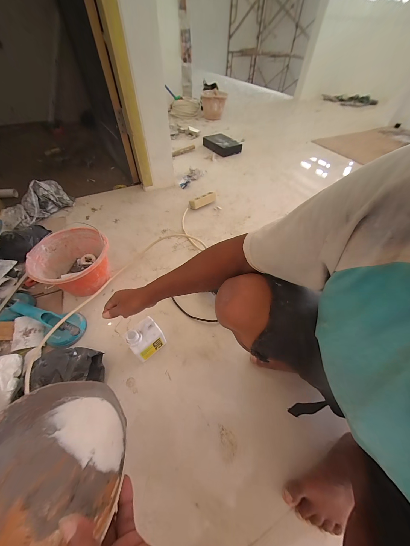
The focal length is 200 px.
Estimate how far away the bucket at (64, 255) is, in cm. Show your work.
Opposite edges: (25, 263), (109, 262)
True size ≈ 30.6 cm
Apparent size = √((109 − 25)² + (263 − 262)²) = 84 px
Depth = focal length × true size ÷ apparent size = 200 × 30.6 ÷ 84 = 72.9 cm
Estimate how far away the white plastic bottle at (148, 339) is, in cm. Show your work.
Opposite edges: (131, 350), (160, 328)
True size ≈ 10.7 cm
Apparent size = √((160 − 131)² + (350 − 328)²) = 36 px
Depth = focal length × true size ÷ apparent size = 200 × 10.7 ÷ 36 = 59.4 cm
